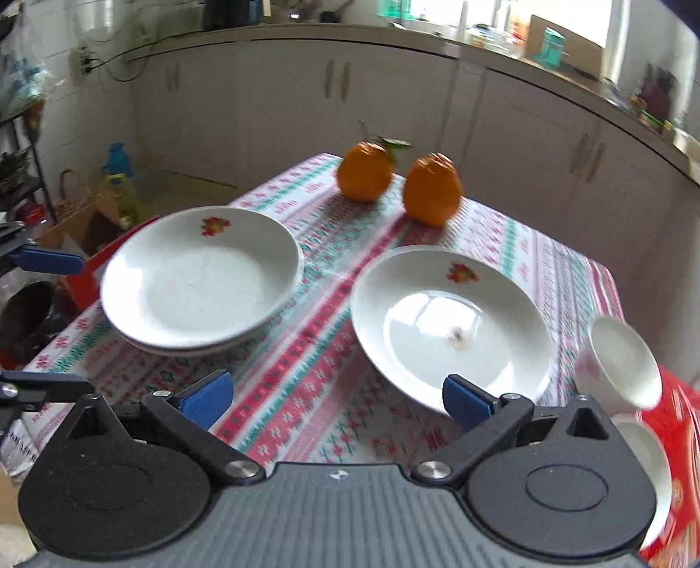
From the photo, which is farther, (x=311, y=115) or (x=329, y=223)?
(x=311, y=115)

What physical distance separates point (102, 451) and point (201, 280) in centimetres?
25.3

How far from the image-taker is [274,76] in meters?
0.963

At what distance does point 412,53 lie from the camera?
0.747 m

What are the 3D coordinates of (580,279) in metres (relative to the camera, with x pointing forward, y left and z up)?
(0.375, -0.347, 0.031)

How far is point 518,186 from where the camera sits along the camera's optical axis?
0.870m

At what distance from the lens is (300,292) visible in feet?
0.966

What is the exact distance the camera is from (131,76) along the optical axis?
1.138 metres

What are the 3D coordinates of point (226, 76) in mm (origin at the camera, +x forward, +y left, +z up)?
(1020, 449, 895)

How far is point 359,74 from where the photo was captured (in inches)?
33.75

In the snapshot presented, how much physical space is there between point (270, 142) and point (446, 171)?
1.015 metres

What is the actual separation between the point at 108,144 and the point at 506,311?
186.7cm

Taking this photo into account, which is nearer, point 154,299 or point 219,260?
point 154,299

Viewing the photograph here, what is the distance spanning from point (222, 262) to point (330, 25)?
0.945m

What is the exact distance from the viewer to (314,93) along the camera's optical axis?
96.0 centimetres

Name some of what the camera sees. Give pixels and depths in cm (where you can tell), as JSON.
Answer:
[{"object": "red packet", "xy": [674, 393]}, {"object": "single white plate", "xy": [451, 323], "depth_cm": 28.6}]

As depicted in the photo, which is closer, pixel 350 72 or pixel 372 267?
pixel 372 267

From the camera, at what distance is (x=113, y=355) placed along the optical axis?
0.221 metres
